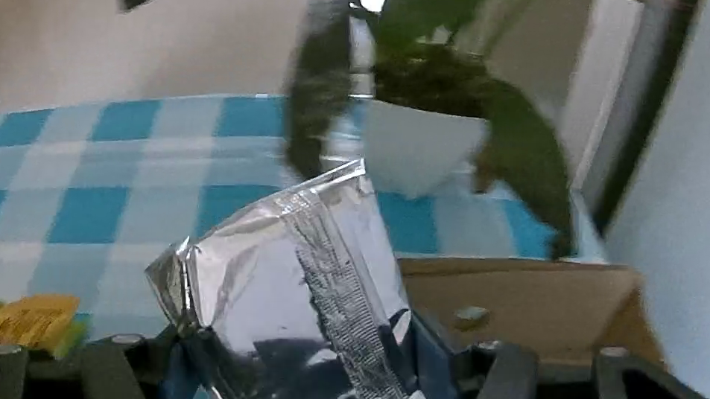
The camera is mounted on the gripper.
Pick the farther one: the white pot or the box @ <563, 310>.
white pot
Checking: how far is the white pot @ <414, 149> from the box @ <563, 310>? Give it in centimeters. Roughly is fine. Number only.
14
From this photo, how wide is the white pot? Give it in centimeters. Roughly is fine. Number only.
7
